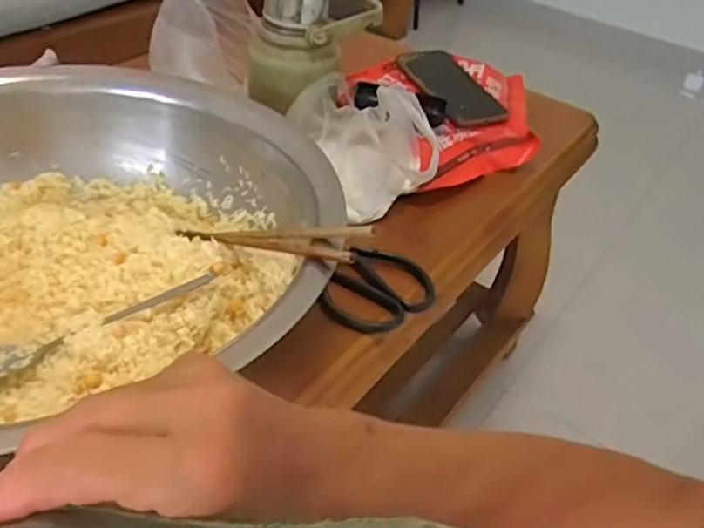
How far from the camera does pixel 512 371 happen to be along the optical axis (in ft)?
3.771

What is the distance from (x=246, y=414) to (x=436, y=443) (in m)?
0.096

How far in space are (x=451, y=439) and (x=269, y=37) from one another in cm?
55.0

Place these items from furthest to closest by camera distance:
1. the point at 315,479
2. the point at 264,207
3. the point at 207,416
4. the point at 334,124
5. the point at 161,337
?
the point at 334,124 > the point at 264,207 > the point at 161,337 > the point at 315,479 > the point at 207,416

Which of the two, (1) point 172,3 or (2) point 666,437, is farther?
(2) point 666,437

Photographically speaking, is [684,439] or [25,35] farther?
[25,35]

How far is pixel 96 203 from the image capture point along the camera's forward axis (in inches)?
24.37

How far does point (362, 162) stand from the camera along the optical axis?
0.671m

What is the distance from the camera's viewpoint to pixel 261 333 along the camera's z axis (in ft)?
1.254

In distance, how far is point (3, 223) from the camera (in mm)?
541

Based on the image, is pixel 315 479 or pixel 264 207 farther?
pixel 264 207

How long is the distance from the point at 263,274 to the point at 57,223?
0.626ft

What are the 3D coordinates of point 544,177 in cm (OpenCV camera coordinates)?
(22.6, -10.2, 78.8)

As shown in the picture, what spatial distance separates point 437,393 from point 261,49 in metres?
0.665

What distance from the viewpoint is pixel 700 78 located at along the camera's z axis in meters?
1.942

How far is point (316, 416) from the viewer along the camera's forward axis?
0.832ft

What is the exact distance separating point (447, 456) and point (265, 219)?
34.8 centimetres

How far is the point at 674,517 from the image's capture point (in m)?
0.285

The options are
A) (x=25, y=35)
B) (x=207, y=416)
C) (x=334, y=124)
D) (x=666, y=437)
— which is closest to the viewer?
(x=207, y=416)

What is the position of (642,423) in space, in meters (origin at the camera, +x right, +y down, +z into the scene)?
(0.453, 0.249, 1.043)

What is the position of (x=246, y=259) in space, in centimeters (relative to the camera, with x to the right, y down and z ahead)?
(-8.0, -0.4, 50.8)

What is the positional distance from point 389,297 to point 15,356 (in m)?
0.290

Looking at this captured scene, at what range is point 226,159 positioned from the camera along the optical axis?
60.5 cm
